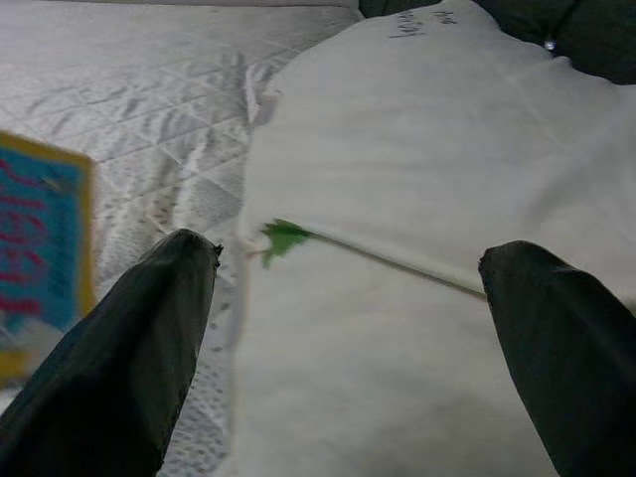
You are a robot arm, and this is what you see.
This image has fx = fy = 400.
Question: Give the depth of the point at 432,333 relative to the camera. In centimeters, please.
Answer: ~16.6 cm

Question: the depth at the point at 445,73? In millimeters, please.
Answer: ~284 mm

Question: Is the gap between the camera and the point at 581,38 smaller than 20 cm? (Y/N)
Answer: N

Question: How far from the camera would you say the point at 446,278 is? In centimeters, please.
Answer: ~17.2 cm

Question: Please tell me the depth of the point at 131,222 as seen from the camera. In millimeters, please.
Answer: ~427 mm

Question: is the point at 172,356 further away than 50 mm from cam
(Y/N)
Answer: Y

